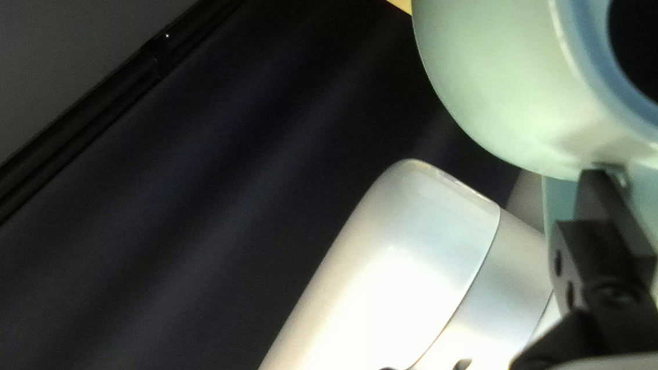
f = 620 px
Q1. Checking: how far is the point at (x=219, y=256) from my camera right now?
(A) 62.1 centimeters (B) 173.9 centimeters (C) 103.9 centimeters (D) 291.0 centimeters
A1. (A)

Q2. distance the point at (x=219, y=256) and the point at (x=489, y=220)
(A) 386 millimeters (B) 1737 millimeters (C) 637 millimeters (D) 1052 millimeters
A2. (A)

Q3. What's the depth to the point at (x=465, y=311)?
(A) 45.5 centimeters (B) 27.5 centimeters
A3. (B)

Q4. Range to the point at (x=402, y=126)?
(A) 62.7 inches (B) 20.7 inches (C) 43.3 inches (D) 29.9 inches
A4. (D)

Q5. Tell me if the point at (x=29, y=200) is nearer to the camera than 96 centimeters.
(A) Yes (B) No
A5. (A)

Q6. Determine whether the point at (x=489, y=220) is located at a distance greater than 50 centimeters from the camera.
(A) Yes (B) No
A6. (B)

